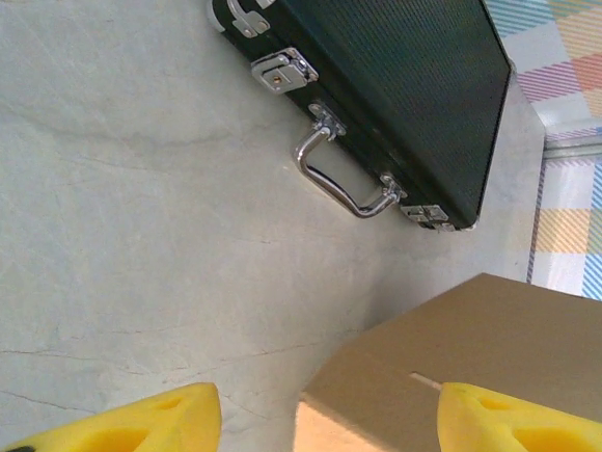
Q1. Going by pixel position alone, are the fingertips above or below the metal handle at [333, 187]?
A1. The fingertips appear below the metal handle at [333, 187] in the photo.

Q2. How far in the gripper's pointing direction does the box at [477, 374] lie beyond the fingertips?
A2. 11.7 centimetres in the pointing direction.

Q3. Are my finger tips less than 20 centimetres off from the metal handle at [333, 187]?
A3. no

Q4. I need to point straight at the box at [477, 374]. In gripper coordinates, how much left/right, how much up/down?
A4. Move the gripper 9.0 centimetres right and 10.0 centimetres down.

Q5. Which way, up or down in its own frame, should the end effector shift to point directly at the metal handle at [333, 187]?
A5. It's down in the gripper's frame.

